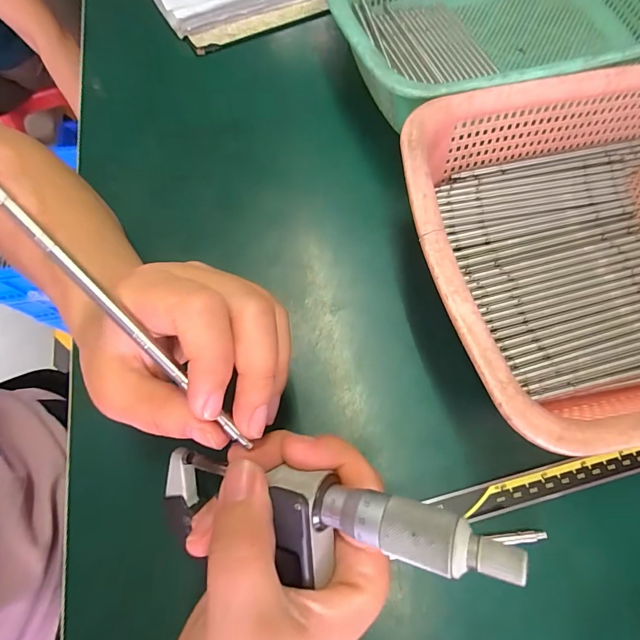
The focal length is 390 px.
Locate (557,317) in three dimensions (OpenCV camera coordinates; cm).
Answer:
(15.4, -0.2, 23.4)

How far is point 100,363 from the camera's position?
0.176 meters

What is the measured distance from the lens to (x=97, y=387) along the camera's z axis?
0.177 metres

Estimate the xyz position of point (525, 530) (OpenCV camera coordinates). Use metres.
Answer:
(0.116, 0.116, 0.213)

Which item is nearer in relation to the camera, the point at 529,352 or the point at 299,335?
the point at 529,352

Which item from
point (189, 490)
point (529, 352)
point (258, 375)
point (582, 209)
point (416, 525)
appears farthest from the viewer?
point (582, 209)

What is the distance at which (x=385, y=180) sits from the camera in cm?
30.3

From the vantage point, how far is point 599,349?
0.224 m

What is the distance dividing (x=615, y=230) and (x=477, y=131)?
12.6 cm

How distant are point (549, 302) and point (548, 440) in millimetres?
112

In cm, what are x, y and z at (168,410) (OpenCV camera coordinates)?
(-5.7, 3.4, 16.0)

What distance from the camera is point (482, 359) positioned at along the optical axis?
0.572 ft

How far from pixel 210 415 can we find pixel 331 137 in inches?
11.00

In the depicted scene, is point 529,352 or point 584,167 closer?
point 529,352

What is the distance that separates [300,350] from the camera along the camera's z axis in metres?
0.261

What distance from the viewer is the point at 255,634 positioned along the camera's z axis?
0.127 metres

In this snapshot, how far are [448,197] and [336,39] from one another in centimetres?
22.1

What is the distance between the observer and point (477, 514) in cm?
21.3

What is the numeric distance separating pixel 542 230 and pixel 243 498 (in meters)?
0.255

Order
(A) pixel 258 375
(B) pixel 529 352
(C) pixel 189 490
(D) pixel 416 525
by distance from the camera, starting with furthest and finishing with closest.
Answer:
(B) pixel 529 352 > (C) pixel 189 490 > (A) pixel 258 375 > (D) pixel 416 525

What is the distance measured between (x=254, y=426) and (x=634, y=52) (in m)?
0.333

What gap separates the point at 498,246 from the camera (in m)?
0.258

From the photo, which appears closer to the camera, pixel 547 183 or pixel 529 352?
pixel 529 352
